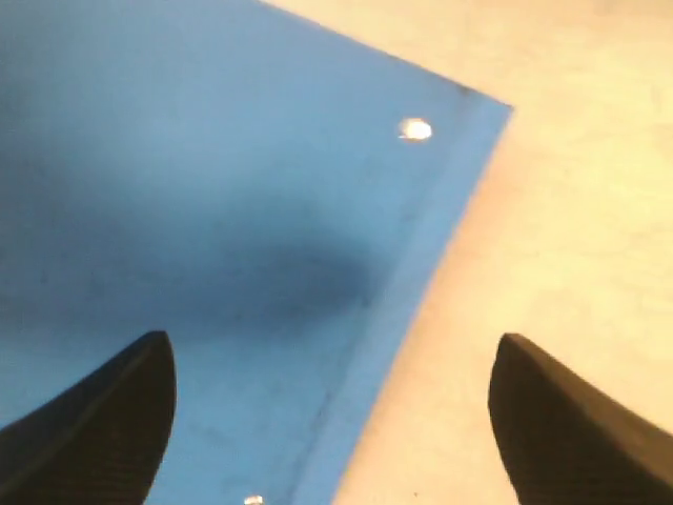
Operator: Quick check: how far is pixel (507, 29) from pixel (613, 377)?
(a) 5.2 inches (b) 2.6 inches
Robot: a
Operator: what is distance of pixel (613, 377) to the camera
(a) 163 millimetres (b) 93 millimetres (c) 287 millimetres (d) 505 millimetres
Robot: a
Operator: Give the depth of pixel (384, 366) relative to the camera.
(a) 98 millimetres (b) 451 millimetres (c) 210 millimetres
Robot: c
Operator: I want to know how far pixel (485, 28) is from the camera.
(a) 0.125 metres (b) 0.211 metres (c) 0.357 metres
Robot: b
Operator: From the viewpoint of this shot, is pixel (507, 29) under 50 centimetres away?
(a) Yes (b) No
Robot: a
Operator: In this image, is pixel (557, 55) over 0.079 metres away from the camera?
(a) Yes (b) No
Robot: a
